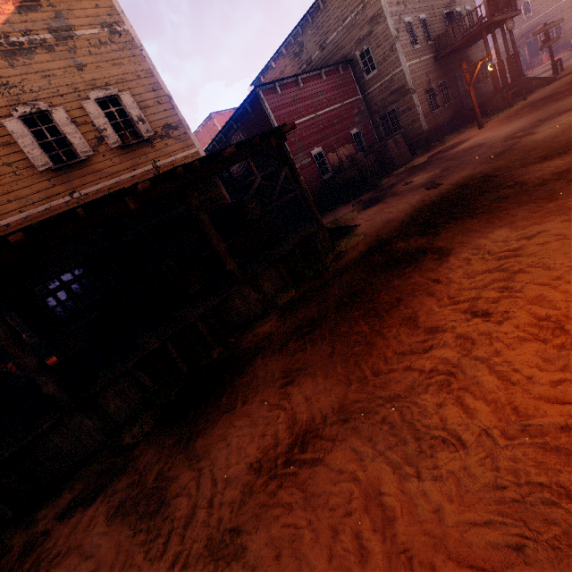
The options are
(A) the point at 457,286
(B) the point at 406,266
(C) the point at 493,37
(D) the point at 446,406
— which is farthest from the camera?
(C) the point at 493,37

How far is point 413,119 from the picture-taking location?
18.0 meters

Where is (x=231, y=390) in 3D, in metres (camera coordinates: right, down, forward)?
(-0.89, 1.72, 4.71)

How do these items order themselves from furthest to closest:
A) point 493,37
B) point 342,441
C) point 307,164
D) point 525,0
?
point 525,0 → point 493,37 → point 307,164 → point 342,441

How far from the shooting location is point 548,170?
6.24 metres

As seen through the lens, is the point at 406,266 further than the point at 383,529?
Yes

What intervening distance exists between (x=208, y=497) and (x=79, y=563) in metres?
1.65

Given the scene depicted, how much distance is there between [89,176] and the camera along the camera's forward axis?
8453 millimetres

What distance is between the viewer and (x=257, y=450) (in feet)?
10.8

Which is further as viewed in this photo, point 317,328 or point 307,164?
point 307,164

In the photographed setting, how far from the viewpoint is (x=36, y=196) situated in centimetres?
774

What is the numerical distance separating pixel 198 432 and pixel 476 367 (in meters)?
3.65

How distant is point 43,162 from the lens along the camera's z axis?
7805 mm

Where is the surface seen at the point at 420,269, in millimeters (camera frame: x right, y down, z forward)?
(2429, -299, 5164)

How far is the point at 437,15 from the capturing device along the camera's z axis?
63.0 ft

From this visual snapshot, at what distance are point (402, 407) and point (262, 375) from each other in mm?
2360

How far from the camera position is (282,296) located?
7.26 m

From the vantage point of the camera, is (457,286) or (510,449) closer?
(510,449)

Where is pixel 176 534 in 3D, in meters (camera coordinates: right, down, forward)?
(-1.09, 2.47, 2.84)

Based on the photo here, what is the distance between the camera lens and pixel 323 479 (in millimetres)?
2604

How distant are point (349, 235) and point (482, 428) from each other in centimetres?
791

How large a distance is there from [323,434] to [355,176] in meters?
13.6

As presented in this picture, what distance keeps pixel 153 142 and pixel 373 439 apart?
10572 millimetres
